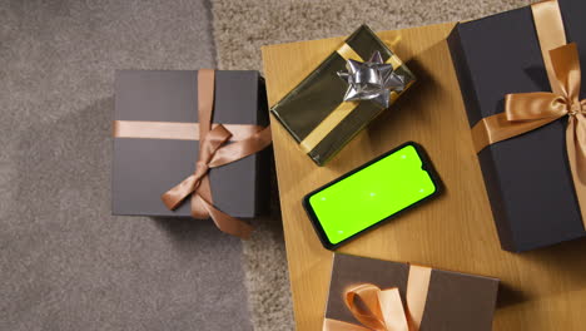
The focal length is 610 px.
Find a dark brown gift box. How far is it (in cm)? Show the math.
Pixel: (180, 156)
Edge pixels: (114, 149), (267, 124)
Apparent size = sqrt((267 - 114)**2 + (149 - 124)**2) = 155 px
True size ~ 21.7 cm
Depth = focal length * true size / apparent size = 610 * 21.7 / 155 = 85.4 cm
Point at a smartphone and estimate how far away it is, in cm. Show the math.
Pixel: (371, 194)
Edge pixels: (313, 225), (430, 163)
Apparent size = sqrt((430 - 313)**2 + (225 - 163)**2) = 132 px
True size ~ 16.2 cm
Depth = focal length * true size / apparent size = 610 * 16.2 / 132 = 74.9 cm
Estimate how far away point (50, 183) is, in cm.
106.7
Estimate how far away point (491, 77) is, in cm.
66.3
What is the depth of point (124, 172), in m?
0.863
